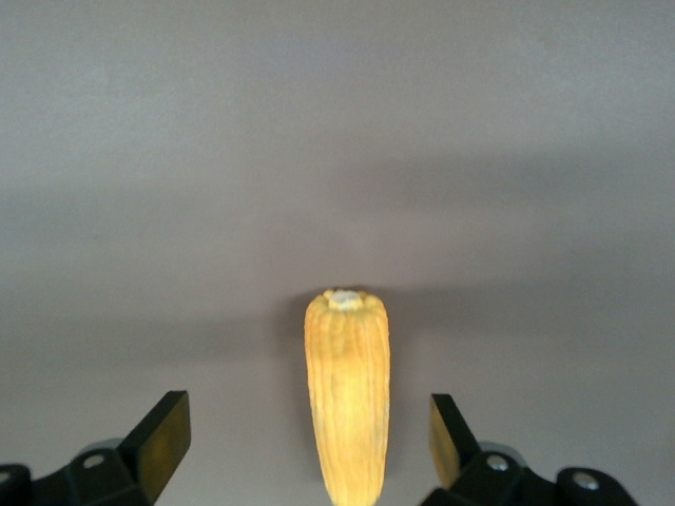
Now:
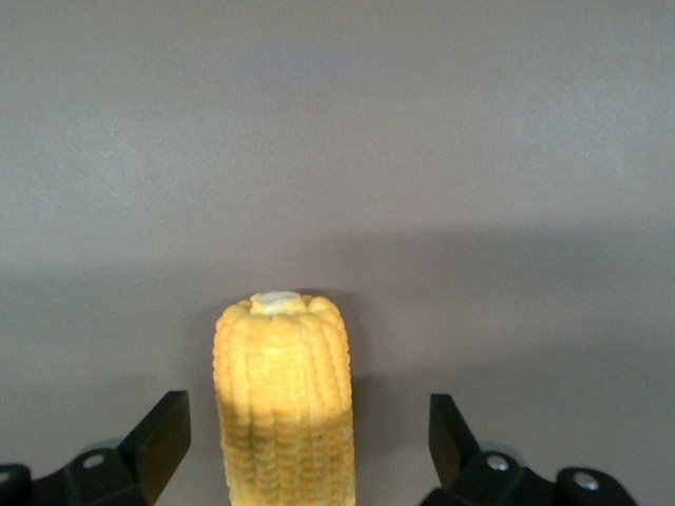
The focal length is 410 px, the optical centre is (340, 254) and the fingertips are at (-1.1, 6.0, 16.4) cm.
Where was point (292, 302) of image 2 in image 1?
[355, 300]
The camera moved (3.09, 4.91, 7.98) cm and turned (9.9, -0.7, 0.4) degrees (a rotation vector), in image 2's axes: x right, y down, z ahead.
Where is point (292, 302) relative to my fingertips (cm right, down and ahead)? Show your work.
Same point in image 1: (355, 300)
Lens distortion: small
Without the rotation = (355, 300) rotated by (-9.9, 0.7, -0.4) degrees = (361, 374)
Parallax in y = 374 - 302 = 72 px
Pixels from centre = 374 - 254 = 120 px
Depth = (focal length * move down - pixels from centre * move ahead) / parallax = (410 * 4.91 - 120 * 7.98) / 72 = (2013.1 - 957.6) / 72 = 1055.5 / 72 = 14.7 cm
Right of the camera = (x - centre x) * depth / focal length = (292 - 340) * 14.7 / 410 = -1.7 cm
Down from the camera = (y - centre y) * depth / focal length = (302 - 254) * 14.7 / 410 = 1.7 cm
From the fingertips = (right, down, depth) - fingertips = (-1.7, 1.7, 14.7) - (-1.1, 6.0, 16.4) = (-0.6, -4.3, -1.7) cm
Between the fingers? no
